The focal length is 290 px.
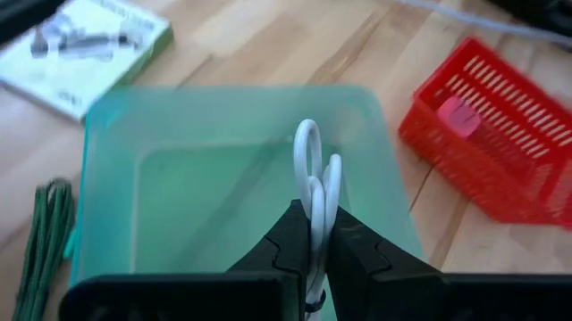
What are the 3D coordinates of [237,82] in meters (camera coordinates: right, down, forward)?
(-0.047, -0.074, 0.266)

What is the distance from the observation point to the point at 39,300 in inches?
6.82

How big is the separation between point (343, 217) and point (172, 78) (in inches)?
8.88

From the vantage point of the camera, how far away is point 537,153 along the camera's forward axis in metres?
0.284

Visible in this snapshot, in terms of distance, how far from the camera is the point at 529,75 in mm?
352

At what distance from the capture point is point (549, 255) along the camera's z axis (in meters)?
0.259

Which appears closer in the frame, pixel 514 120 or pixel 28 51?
pixel 28 51

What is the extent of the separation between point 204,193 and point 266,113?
0.089 meters

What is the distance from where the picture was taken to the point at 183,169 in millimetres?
228

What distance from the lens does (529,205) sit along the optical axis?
218 mm

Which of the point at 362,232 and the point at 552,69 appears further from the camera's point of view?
the point at 552,69

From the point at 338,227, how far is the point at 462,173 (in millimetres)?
216

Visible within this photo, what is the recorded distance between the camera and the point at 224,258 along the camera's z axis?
0.681ft

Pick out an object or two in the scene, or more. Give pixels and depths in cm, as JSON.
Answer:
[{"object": "translucent green plastic bin", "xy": [135, 191], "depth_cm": 21.6}]

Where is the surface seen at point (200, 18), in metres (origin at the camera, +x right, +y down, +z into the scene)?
(-0.088, -0.145, 0.287)

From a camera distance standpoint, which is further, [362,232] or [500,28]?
[500,28]

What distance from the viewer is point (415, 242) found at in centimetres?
23.9
